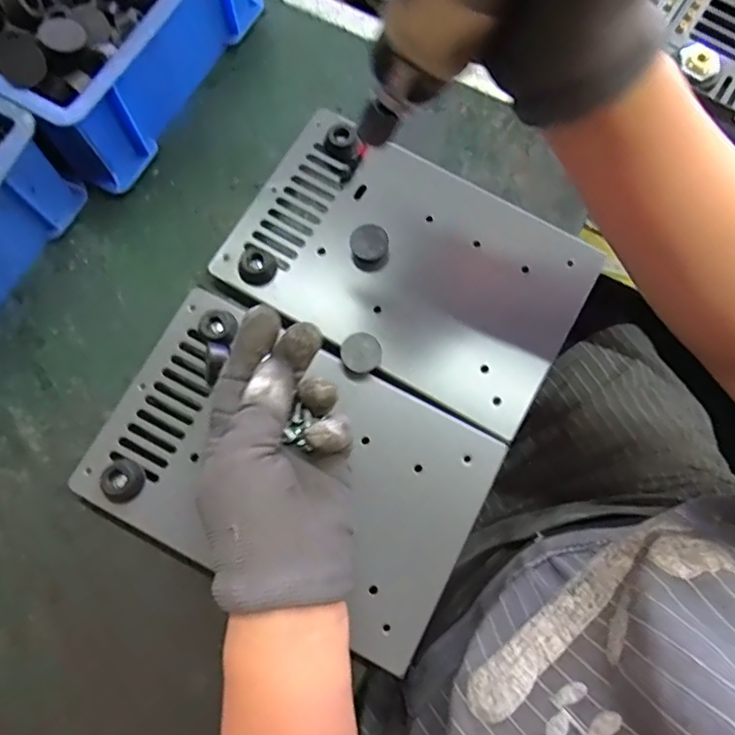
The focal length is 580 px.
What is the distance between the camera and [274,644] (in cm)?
25.6

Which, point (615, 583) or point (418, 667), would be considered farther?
point (418, 667)

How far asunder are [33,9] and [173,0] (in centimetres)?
8.6

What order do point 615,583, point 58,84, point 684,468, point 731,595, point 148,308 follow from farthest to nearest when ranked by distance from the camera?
point 684,468 → point 148,308 → point 58,84 → point 615,583 → point 731,595

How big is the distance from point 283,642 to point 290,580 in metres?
0.030

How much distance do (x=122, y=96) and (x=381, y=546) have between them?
32.0cm

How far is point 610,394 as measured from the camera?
54.2 cm

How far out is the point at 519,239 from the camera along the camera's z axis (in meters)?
0.395

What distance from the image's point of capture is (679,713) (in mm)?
192

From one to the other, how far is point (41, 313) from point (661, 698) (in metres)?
0.408

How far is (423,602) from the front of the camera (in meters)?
0.343

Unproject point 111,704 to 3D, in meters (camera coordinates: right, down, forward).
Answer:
(-0.154, 0.203, 0.348)

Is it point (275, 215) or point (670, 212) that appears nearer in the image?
point (670, 212)

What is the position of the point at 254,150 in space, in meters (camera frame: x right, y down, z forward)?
(-0.084, -0.160, 0.428)

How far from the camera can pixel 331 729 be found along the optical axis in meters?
0.260

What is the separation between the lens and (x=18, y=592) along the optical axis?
35.1 centimetres

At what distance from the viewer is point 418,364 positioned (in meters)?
0.377

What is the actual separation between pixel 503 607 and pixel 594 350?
0.960 feet

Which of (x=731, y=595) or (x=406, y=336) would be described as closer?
(x=731, y=595)

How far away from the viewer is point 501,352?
1.242 ft

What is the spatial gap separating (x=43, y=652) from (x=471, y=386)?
1.011ft

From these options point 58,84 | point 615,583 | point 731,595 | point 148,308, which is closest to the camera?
point 731,595

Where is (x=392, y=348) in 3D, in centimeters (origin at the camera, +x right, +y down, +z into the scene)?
(1.6, -1.2, 37.5)
